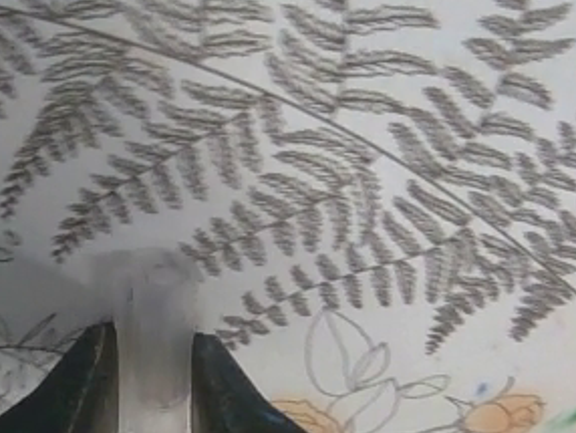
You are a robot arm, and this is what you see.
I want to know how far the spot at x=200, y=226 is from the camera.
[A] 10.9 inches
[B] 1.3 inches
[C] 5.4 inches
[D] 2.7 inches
[C] 5.4 inches
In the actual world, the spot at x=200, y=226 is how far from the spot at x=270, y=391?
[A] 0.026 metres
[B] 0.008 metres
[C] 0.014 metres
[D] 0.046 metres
[D] 0.046 metres
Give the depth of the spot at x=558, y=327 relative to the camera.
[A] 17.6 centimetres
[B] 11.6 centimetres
[A] 17.6 centimetres
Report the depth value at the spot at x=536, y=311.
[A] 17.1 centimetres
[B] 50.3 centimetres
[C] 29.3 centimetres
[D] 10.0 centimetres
[A] 17.1 centimetres
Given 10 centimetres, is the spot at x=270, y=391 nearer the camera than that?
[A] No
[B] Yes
[A] No
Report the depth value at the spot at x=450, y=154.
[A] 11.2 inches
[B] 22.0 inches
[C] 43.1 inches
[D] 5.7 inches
[D] 5.7 inches
